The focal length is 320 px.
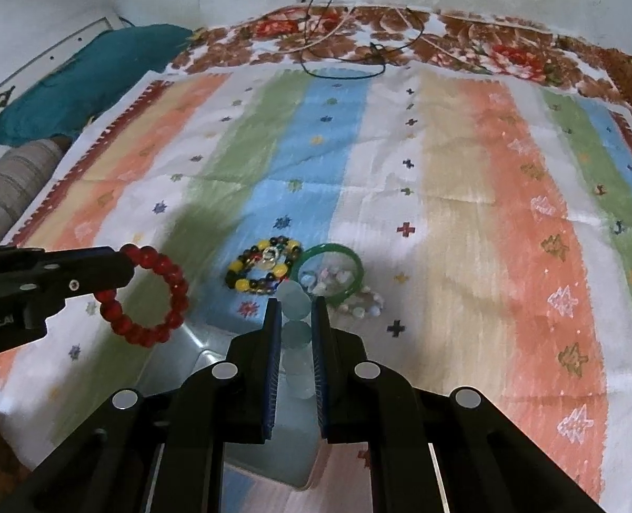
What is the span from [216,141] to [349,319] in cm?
38.2

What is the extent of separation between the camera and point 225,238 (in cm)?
37.0

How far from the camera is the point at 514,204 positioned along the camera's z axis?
0.347 meters

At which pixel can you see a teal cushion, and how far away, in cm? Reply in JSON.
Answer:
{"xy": [91, 99], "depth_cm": 60.4}

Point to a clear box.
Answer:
(202, 352)

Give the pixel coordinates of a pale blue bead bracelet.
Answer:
(294,296)

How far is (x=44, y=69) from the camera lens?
0.639m

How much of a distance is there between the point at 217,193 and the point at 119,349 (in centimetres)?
24.2

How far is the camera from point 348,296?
0.305 metres

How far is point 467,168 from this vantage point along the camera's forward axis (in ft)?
1.287

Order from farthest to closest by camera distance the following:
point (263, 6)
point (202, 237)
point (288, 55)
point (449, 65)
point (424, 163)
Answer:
point (263, 6), point (288, 55), point (449, 65), point (424, 163), point (202, 237)

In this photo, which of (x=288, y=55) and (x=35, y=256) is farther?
(x=288, y=55)

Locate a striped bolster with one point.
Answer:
(2, 199)

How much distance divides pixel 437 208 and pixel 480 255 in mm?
77

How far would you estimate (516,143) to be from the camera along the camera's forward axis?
423 millimetres

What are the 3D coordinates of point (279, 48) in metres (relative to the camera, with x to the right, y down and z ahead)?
(-0.092, -0.545, 0.721)

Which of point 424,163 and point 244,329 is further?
point 424,163

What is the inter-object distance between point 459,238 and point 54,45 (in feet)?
4.232

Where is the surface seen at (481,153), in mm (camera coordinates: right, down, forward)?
(243, -145, 412)

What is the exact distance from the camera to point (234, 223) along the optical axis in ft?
1.261

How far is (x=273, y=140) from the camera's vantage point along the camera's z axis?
1.575ft
